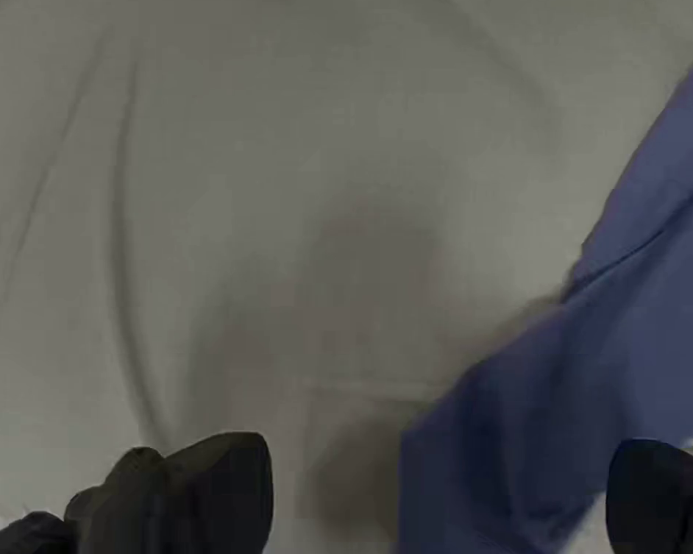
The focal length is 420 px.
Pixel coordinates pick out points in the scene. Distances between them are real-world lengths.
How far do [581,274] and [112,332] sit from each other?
184mm

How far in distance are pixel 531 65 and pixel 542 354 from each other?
15.6cm

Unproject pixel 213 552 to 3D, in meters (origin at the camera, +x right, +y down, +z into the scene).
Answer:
(-0.030, 0.054, 0.071)

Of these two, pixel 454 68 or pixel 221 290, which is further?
pixel 454 68

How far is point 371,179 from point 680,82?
0.222 meters

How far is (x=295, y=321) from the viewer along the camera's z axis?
14.4 centimetres

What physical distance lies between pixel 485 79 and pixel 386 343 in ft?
0.458

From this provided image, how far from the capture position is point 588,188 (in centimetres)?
15.9

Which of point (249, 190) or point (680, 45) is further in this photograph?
point (680, 45)

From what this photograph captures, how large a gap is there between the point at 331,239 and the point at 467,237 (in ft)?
0.168

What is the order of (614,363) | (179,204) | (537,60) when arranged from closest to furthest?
(614,363) < (179,204) < (537,60)

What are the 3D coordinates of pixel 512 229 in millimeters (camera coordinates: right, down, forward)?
(64, -19, 153)

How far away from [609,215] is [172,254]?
0.596 feet

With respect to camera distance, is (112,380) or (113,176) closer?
(112,380)

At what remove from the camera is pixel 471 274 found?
0.482 feet

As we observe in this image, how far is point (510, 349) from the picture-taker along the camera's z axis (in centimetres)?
13.7

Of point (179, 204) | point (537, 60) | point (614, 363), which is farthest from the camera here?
point (537, 60)

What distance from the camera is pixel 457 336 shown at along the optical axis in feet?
0.456

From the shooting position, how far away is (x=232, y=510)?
81 millimetres

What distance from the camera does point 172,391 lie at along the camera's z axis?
13.7cm

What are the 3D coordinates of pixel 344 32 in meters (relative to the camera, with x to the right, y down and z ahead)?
(-0.007, -0.130, 0.200)

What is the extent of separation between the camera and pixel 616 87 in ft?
0.606

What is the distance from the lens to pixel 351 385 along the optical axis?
5.33 inches
